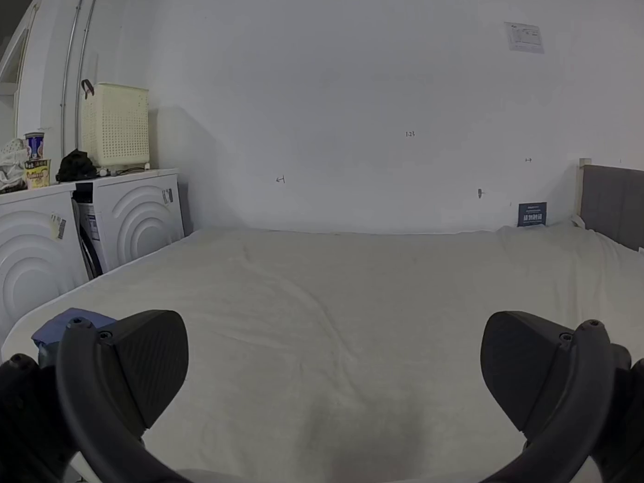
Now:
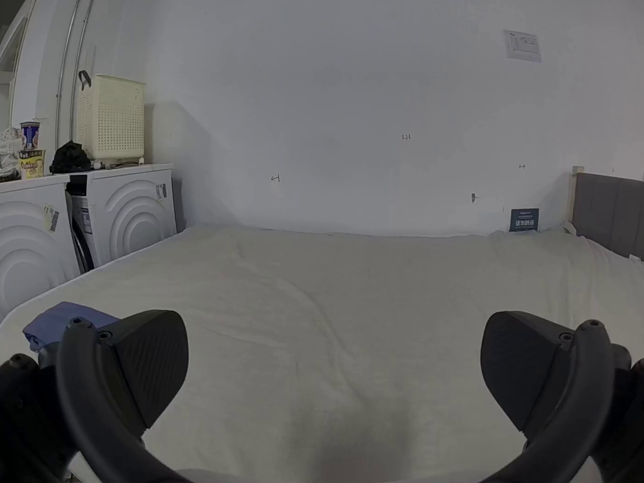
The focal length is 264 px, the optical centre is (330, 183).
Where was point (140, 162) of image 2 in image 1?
[146, 168]
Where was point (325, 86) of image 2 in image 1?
[326, 86]
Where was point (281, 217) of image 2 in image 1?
[287, 218]
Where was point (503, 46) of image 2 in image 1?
[504, 38]
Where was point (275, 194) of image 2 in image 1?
[281, 195]
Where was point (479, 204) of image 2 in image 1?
[485, 200]
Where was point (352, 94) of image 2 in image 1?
[354, 93]
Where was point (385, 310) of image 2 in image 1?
[390, 310]
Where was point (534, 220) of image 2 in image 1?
[542, 214]
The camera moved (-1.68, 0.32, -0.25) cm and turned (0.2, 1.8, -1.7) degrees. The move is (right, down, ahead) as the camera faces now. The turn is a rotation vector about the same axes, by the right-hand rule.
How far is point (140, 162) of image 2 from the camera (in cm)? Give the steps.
In image 1: (146, 168)
Lens distortion: too large to triangulate
Depth ≈ 130.4 cm
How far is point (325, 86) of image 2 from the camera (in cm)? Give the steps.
In image 1: (326, 86)
Lens distortion: small
With the camera's turn undone = (326, 86) rotated by (-0.2, -1.8, 1.7) degrees = (321, 87)
Disparity in x = 321 − 325 = -4 px, too small to triangulate
Depth ≈ 123.5 cm
